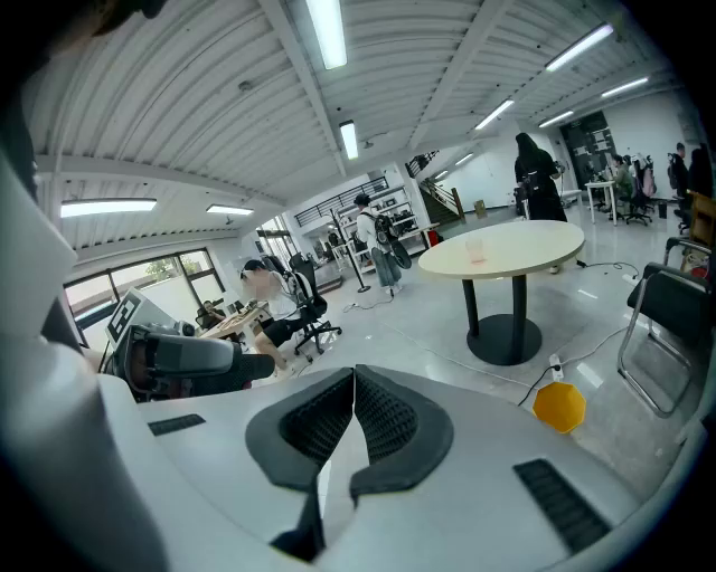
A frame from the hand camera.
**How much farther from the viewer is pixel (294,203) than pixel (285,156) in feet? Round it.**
7

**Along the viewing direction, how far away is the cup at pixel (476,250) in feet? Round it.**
2

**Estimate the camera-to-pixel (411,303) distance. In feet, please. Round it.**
7

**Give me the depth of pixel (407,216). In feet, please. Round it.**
14

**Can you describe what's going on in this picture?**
A wide-angle view from a gripper shows a bright, open indoor space with a white ribbed ceiling and strip lights. Several people are around the room, some sitting at desks and others standing. There is furniture about, and cables run across the shiny floor.

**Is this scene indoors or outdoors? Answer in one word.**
Indoors

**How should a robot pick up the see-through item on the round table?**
Gently, with a light grip on its sides.

